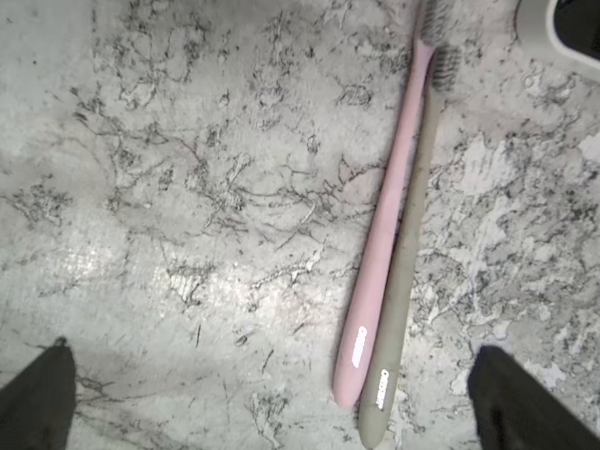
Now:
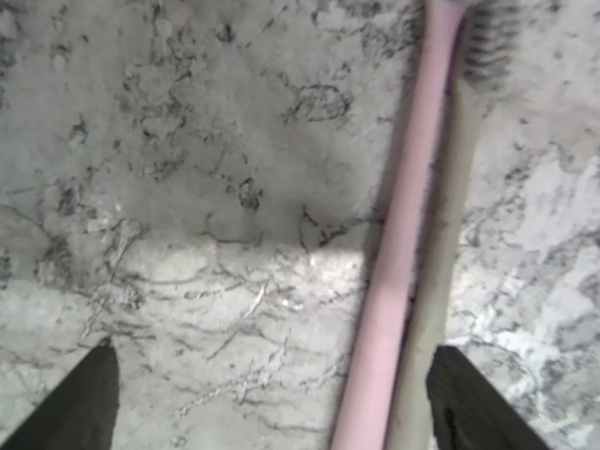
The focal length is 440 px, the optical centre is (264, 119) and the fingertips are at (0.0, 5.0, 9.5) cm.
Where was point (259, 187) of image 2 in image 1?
[318, 140]
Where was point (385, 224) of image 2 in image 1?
[387, 170]
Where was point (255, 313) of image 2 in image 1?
[308, 220]
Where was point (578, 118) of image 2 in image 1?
[492, 117]
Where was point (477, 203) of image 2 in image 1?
[438, 162]
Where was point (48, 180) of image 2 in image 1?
[203, 125]
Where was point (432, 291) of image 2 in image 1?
[412, 210]
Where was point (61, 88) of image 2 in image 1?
[220, 73]
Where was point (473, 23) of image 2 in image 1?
[437, 57]
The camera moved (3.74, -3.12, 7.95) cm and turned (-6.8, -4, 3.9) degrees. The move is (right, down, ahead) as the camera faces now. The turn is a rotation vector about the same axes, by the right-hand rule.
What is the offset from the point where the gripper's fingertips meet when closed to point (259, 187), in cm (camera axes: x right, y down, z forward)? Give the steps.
In image 1: (318, 140)
Lens distortion: small
Corrected for the turn = (318, 140) rotated by (6.8, 4, -3.9) degrees = (349, 83)
Disparity in y = 83 - 187 = -104 px
Pixels from centre = 83 - 119 = -36 px
Depth = (focal length · move down - pixels from centre · move ahead) / disparity = (440 · (-3.12) - (-36) · 7.95) / (-104) = (-1372.8 - (-286.2)) / (-104) = -1086.6 / (-104) = 10.4 cm
Right of the camera = (x - centre x) · depth / focal length = (259 - 264) · 10.4 / 440 = -0.1 cm
Down from the camera = (y - centre y) · depth / focal length = (187 - 119) · 10.4 / 440 = 1.6 cm
Offset = (right, down, depth) - fingertips = (-0.1, 1.6, 10.4) - (0.0, 5.0, 9.5) = (-0.1, -3.4, 0.9) cm
Between the fingers? no
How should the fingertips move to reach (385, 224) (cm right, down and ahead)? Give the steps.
In image 1: (387, 170)
Lens distortion: small
Corrected for the turn = (387, 170) rotated by (6.8, 4, -3.9) degrees = (422, 108)
Disparity in y = 108 - 224 = -116 px
Pixels from centre = 108 - 119 = -11 px
Depth = (focal length · move down - pixels from centre · move ahead) / disparity = (440 · (-3.12) - (-11) · 7.95) / (-116) = (-1372.8 - (-87.45)) / (-116) = -1285.35 / (-116) = 11.1 cm
Right of the camera = (x - centre x) · depth / focal length = (385 - 264) · 11.1 / 440 = 3.1 cm
Down from the camera = (y - centre y) · depth / focal length = (224 - 119) · 11.1 / 440 = 2.6 cm
Offset = (right, down, depth) - fingertips = (3.1, 2.6, 11.1) - (0.0, 5.0, 9.5) = (3.1, -2.4, 1.6) cm
Between the fingers? no
